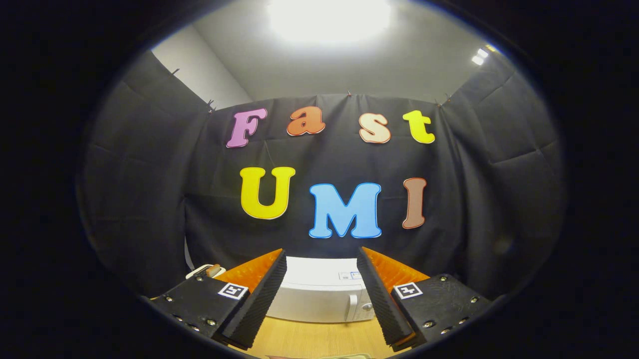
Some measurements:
viewer distance to the spot at pixel [337, 293]: 14.6 inches
depth to the spot at pixel [346, 157]: 31.4 inches
the spot at pixel [239, 201] → the spot at pixel [337, 293] length: 26.6 inches
point-to-point distance the spot at pixel [326, 125]–the spot at pixel [318, 163]: 10.4 inches
the spot at pixel [416, 111]–the spot at pixel [201, 191] distance: 57.9 inches
